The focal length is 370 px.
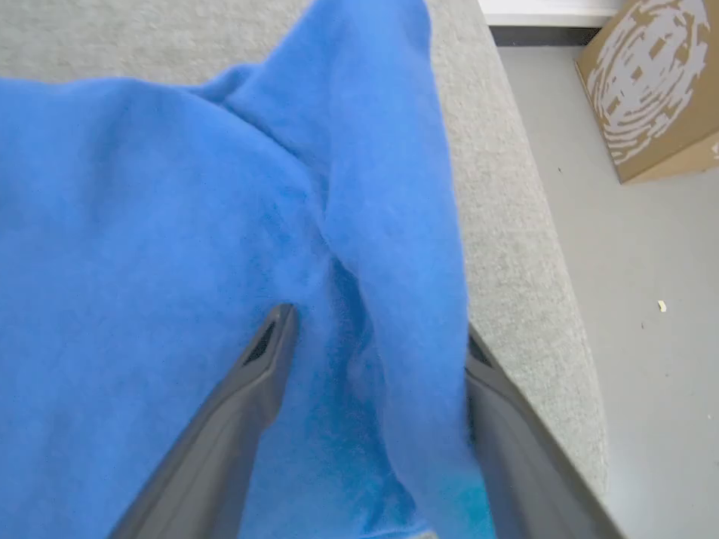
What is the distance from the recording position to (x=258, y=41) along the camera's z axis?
154 millimetres

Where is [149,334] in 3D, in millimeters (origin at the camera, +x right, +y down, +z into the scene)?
(-61, 19, 109)

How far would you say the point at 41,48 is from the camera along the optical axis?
135 millimetres

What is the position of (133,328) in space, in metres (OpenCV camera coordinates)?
(-0.065, 0.017, 0.109)

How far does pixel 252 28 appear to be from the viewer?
156mm

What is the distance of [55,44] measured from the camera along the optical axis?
0.136m

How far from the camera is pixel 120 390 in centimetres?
10.5

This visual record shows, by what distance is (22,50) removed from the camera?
133 mm

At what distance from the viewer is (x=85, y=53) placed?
13.8 centimetres

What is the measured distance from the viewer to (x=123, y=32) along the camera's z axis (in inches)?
5.65

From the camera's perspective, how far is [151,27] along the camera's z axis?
0.480 ft

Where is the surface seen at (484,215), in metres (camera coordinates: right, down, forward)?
(0.049, -0.021, 0.144)
